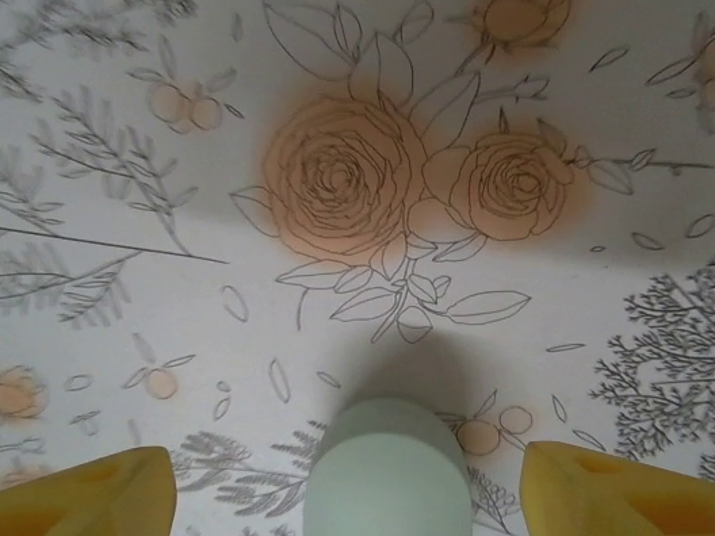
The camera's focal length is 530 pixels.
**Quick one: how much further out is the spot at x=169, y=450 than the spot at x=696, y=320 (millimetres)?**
23

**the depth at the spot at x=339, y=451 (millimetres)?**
121

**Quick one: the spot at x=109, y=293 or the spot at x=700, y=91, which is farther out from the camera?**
spot at x=109, y=293

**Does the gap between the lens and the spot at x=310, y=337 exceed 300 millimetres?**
no

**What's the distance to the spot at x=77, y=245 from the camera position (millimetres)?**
143

